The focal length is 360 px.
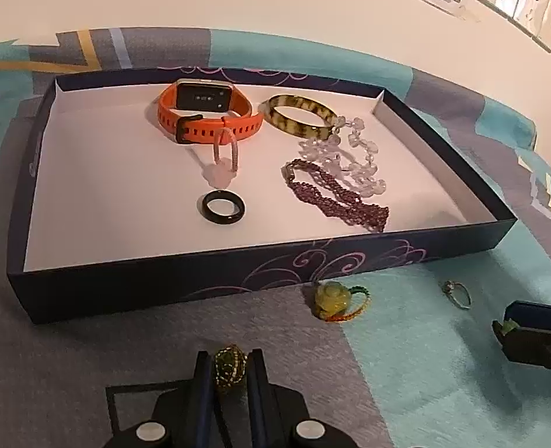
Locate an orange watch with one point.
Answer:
[207, 113]

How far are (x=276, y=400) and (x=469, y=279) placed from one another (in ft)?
0.557

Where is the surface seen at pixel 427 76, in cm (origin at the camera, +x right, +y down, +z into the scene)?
(20.6, -20.0, 42.1)

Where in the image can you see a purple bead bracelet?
(335, 192)

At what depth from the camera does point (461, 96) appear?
0.454 meters

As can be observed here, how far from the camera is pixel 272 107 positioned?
26.9cm

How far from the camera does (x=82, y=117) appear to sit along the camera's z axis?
0.217 m

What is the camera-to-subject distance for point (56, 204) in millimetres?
155

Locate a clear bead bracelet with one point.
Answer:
(347, 163)

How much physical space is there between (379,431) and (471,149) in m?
0.344

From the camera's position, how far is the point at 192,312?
13.9cm

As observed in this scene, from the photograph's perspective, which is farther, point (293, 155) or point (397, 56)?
point (397, 56)

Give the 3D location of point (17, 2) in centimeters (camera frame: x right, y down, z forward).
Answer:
(-22.1, -21.6, 21.8)

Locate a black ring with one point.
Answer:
[222, 207]

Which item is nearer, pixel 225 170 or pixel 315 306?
pixel 315 306

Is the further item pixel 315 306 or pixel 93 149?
pixel 93 149

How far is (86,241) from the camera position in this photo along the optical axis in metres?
0.145

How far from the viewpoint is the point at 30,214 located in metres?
0.128

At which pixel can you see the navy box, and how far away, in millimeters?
[166, 282], 127 millimeters

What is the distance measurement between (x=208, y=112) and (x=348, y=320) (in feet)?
0.606

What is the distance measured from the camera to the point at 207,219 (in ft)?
0.583

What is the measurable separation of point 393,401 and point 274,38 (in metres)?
0.335

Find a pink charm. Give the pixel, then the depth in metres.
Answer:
(225, 166), 0.213 metres
